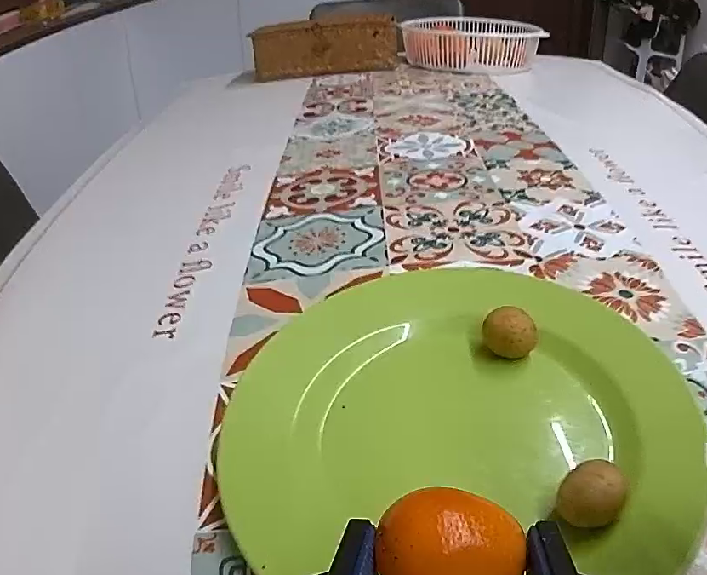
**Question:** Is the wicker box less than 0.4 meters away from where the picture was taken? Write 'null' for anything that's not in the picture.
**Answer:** no

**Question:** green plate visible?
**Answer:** yes

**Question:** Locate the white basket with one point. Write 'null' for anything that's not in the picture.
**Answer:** (x=470, y=42)

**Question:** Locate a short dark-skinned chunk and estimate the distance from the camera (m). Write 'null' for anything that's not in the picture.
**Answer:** null

